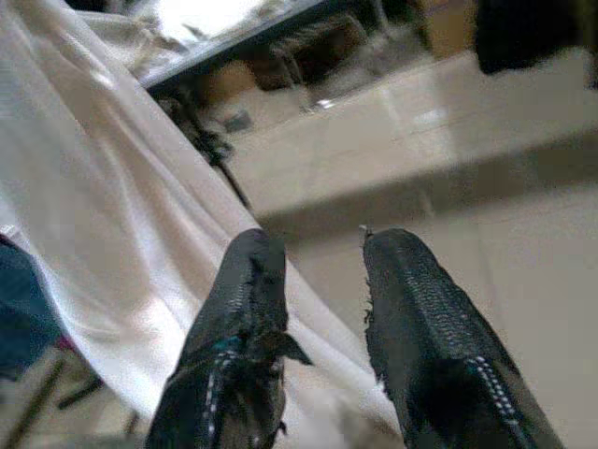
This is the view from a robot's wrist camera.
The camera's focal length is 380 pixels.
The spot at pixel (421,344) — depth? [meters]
0.060 meters or so.
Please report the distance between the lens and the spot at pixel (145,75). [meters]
I'd say 0.703 meters.
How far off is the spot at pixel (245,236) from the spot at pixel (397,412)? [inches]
Best guess: 1.9 inches.
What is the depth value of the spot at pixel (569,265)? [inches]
The spot at pixel (569,265) sits about 32.5 inches away.
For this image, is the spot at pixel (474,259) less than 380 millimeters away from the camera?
No
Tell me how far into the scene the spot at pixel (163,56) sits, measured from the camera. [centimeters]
71.5 centimeters from the camera.
